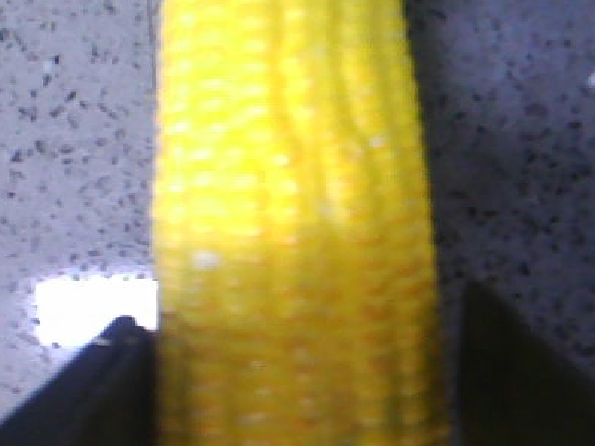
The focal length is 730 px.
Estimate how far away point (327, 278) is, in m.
0.107
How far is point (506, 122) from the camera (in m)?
0.146
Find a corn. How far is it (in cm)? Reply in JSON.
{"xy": [304, 417], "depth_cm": 10.2}
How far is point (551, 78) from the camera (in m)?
0.144
